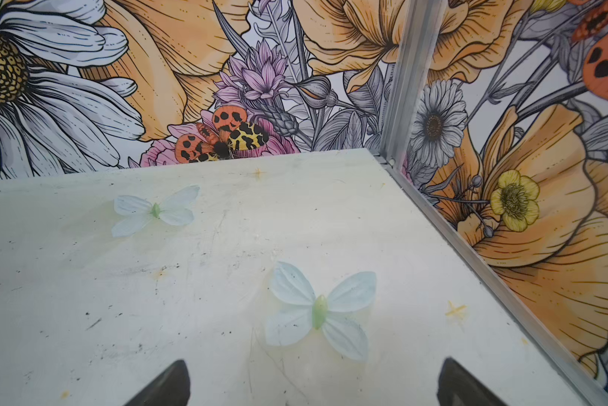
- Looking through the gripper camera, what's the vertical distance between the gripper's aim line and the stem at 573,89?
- Go 9.1 cm up.
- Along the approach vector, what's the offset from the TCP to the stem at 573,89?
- The stem at 573,89: 19.0 cm.
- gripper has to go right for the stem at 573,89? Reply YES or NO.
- YES.
